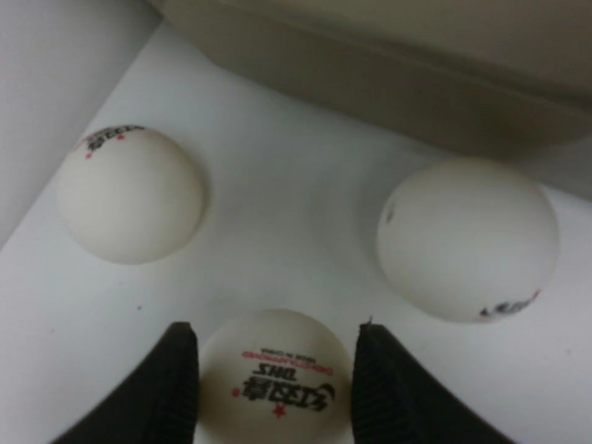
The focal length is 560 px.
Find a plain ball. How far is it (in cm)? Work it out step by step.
Pixel: (275, 359)
Edge pixels: (200, 376), (351, 376)
Size in the image = 351 - 200 = 151 px
Real size ≈ 3.1 cm
Depth = focal length × real size / size in the image = 560 × 3.1 / 151 = 11.5 cm
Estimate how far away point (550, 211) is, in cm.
12.1
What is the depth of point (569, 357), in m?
0.140
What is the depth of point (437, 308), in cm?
12.7
